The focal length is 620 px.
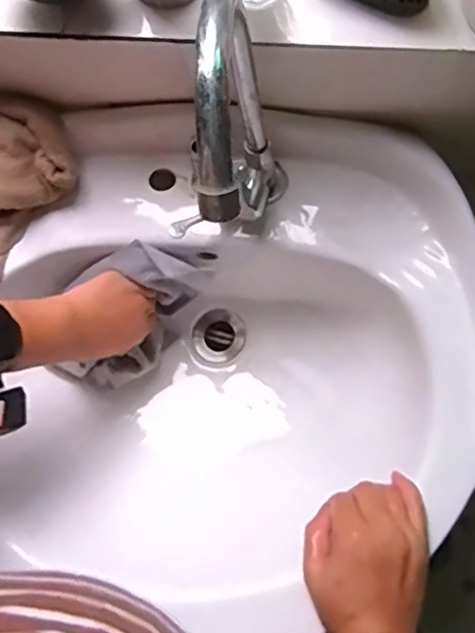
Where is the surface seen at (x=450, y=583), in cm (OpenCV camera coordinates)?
(41.2, 50.0, 124.2)

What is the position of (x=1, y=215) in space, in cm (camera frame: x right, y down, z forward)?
(-22.0, -9.9, 60.6)

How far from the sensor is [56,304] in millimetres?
549

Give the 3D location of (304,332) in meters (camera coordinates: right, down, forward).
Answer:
(0.077, 0.015, 0.706)

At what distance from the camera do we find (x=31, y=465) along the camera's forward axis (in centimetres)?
64.8

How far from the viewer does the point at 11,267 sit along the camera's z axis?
2.025 feet

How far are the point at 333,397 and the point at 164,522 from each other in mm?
209

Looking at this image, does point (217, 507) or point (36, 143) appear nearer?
point (36, 143)

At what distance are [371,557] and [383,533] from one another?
2.0 centimetres

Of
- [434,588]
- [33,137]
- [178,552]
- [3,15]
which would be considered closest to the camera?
[3,15]

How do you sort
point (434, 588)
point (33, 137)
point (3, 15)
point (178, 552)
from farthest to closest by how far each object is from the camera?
point (434, 588) → point (178, 552) → point (33, 137) → point (3, 15)

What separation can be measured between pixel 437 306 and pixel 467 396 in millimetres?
84

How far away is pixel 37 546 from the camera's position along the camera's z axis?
625 mm

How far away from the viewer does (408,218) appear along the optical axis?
583 millimetres

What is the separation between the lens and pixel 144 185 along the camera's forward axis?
61.6 cm

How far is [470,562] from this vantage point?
4.045 feet

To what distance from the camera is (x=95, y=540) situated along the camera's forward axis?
650 mm

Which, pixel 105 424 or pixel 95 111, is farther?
pixel 105 424

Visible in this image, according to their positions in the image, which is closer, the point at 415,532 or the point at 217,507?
the point at 415,532

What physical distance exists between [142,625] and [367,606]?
0.16m

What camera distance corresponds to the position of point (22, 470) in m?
0.64

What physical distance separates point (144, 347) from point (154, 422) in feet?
0.27

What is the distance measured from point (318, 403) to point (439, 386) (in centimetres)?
18.1
